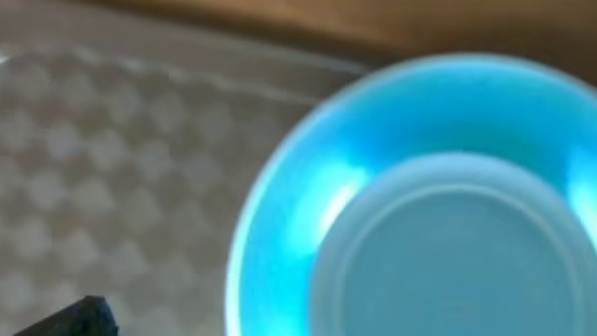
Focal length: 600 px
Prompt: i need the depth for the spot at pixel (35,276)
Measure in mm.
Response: approximately 225 millimeters

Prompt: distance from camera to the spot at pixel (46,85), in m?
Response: approximately 0.232 meters

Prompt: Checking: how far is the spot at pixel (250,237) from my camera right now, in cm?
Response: approximately 16.1 centimeters

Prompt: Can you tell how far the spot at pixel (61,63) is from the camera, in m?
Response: approximately 0.231 meters

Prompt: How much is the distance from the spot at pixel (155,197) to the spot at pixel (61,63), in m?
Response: approximately 0.062 meters

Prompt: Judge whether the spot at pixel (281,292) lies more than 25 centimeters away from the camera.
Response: nope

